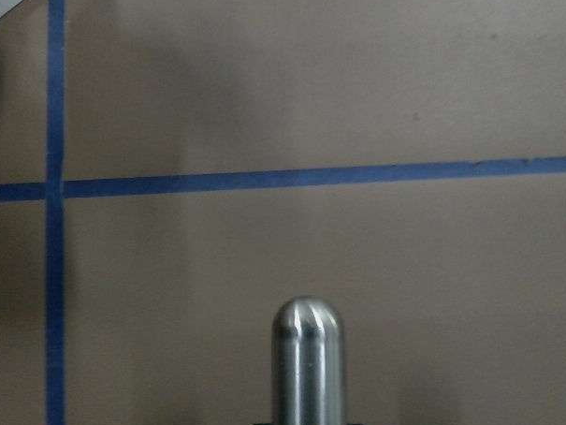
Estimate how far from the lens the spot at <89, 105> is. Report lengths in cm.
Around 24.6 cm

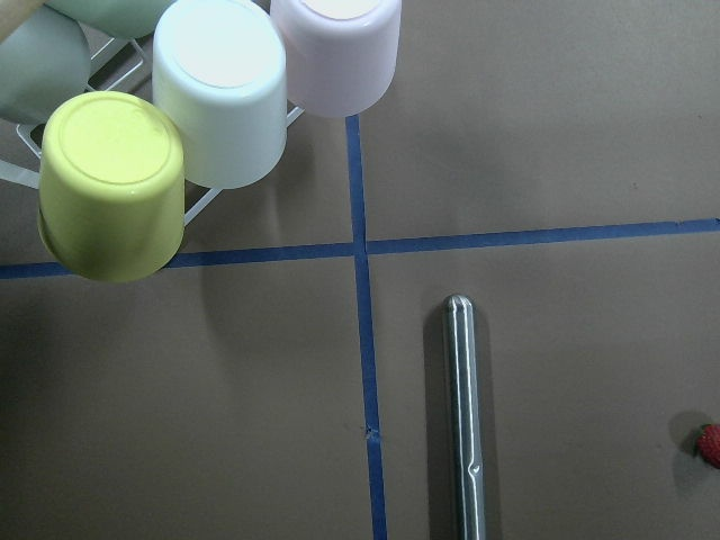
Estimate how far from the lens the spot at <158, 205> is. Report lengths in cm.
Around 24.3 cm

